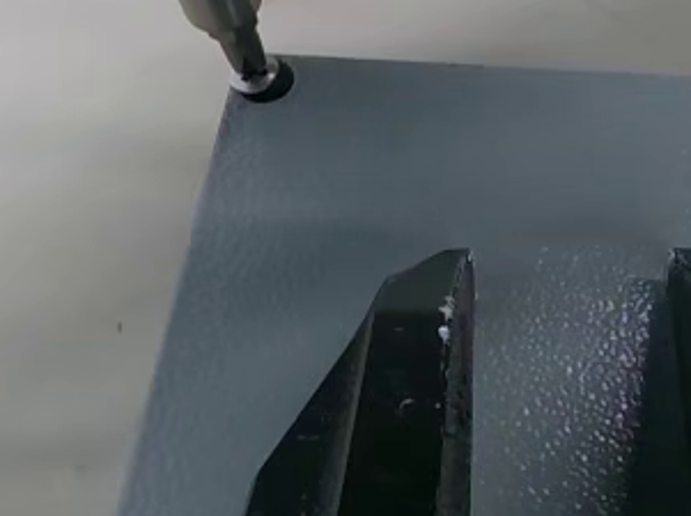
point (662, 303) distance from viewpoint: 3.9 inches.
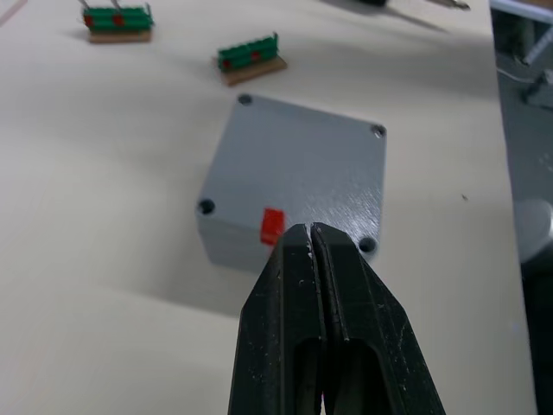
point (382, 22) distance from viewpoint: 12.0 inches.
